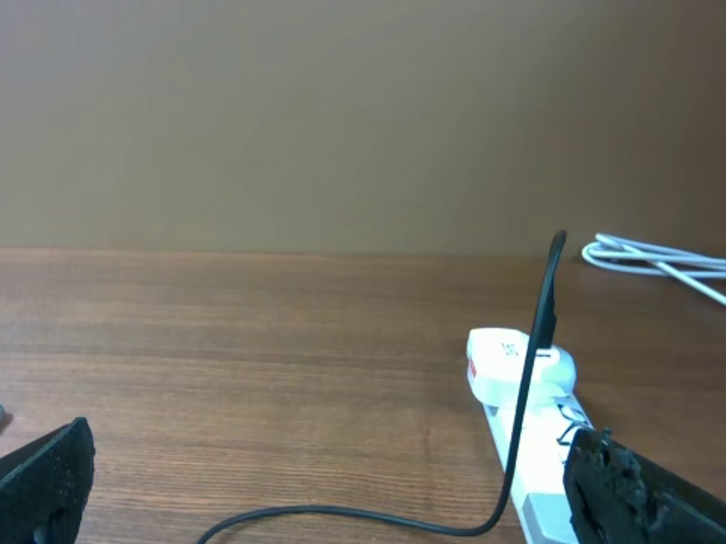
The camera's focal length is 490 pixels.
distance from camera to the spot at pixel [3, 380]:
38.3 centimeters
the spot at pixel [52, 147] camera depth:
57.0 centimeters
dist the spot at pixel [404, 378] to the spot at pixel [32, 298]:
40.5 centimeters
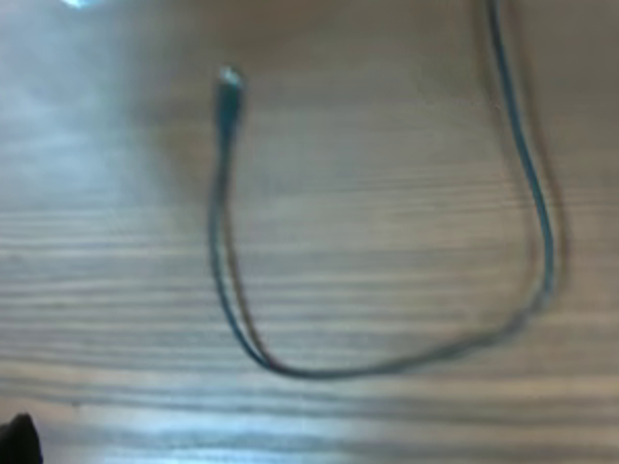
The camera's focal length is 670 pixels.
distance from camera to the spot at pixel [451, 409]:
33.6 centimeters
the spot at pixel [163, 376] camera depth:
39.5 centimeters
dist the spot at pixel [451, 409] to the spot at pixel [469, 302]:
5.6 centimeters
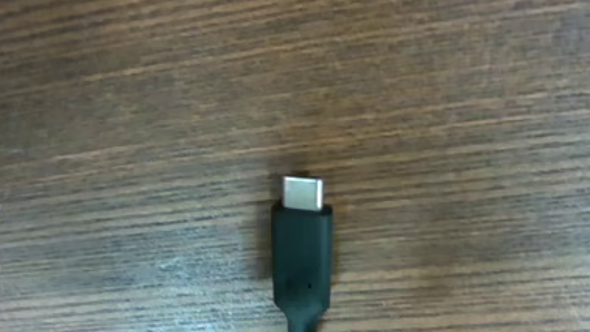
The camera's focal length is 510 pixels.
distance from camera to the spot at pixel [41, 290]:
11.7 centimeters
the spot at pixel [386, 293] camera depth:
10.8 centimeters
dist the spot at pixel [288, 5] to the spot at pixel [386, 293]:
6.2 centimeters
